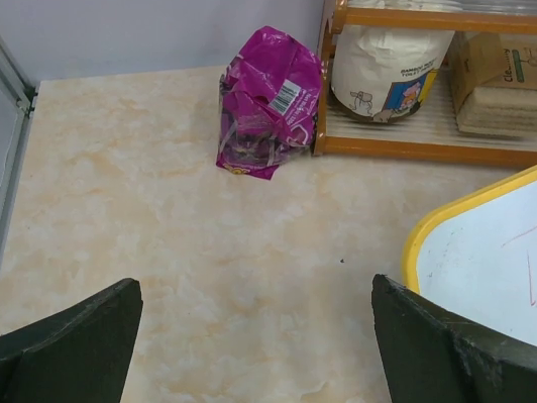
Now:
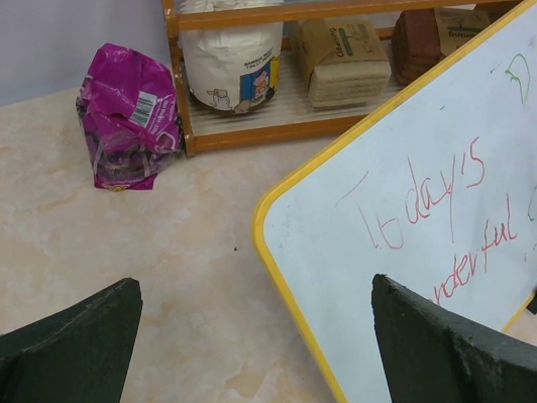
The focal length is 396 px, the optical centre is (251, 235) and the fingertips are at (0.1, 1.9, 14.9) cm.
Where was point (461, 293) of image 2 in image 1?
out of view
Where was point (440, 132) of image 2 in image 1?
out of view
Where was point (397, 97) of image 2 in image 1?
out of view
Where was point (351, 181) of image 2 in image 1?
[528, 222]
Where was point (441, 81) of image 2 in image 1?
out of view
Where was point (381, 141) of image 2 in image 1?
out of view
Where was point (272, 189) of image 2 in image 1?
[440, 209]
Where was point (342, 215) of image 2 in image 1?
[507, 258]
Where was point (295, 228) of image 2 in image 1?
[452, 259]
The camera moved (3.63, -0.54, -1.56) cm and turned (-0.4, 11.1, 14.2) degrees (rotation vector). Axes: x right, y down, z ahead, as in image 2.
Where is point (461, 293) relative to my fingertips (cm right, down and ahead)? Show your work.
Match in image 1: out of view, so can't triangulate
Estimated depth ≈ 33.8 cm
Right of the camera ≈ 18.2 cm
Down from the camera ≈ 5.0 cm
From the fingertips = (right, down, depth) - fingertips = (18.2, 5.0, 33.8) - (0.1, 1.9, 14.9) = (18.1, 3.1, 18.9) cm
If I closed now, would that point be between the fingertips? no
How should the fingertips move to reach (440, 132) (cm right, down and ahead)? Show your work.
Match in image 1: out of view, so can't triangulate
Estimated depth ≈ 28.1 cm
Right of the camera ≈ 13.6 cm
Down from the camera ≈ -7.4 cm
From the fingertips = (right, down, depth) - fingertips = (13.6, -7.4, 28.1) - (0.1, 1.9, 14.9) = (13.5, -9.3, 13.2) cm
If I closed now, would that point be between the fingertips? no
